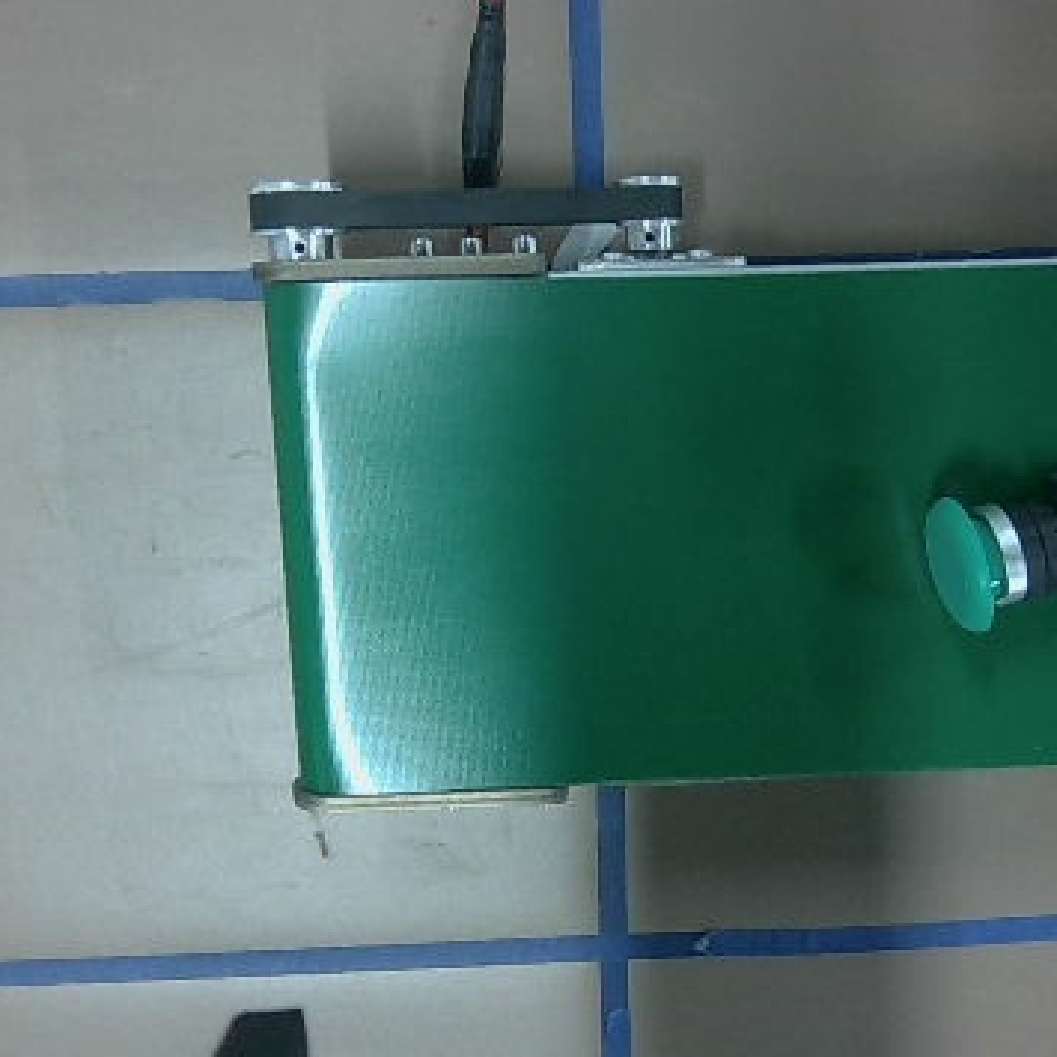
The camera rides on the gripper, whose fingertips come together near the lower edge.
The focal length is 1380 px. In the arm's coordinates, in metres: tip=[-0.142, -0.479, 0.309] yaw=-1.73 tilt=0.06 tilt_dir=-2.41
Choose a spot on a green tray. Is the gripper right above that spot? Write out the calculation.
Green tray: pixel (599, 516)
Going straight down, the gripper lands at: (621, 612)
Error right in the picture ≈ -0.006 m
Error up in the picture ≈ 0.028 m
Picture right, in the arm's axes = (cos(yaw), sin(yaw)) = (cos(-1.73), sin(-1.73)) = (-0.159, -0.987)
Picture up, in the arm's axes = (-sin(yaw), cos(yaw)) = (0.987, -0.159)
Move = error right × picture right + error up × picture up = -0.006 × (-0.159, -0.987) + 0.028 × (0.987, -0.159) = (0.029, 0.001) m
New position = tip + move = (-0.142, -0.479) + (0.029, 0.001) = (-0.113, -0.478) m
Distance to move = √(0.029² + 0.001²) = 0.029 m
Lined up (within 0.02 m)? 0.029 ≥ 0.02, so no
